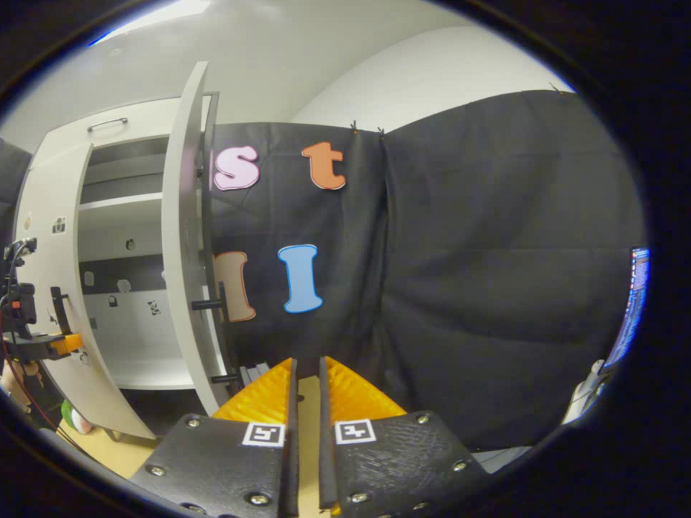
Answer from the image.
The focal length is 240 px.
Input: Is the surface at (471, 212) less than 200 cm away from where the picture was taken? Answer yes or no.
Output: Yes
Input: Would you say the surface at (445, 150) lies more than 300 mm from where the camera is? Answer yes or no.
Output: Yes
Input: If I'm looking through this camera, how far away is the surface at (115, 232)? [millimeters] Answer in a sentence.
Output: The distance from the camera to the surface at (115, 232) is 321 mm.
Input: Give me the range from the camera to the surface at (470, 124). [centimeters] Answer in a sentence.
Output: In camera coordinates, the surface at (470, 124) has a depth of 71.7 cm.
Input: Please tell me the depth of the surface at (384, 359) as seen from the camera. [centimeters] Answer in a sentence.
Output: The surface at (384, 359) sits 110.6 cm from the camera.
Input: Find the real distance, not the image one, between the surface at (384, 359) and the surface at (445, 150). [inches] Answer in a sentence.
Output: Going straight from the surface at (384, 359) to the surface at (445, 150) covers 46.4 in.
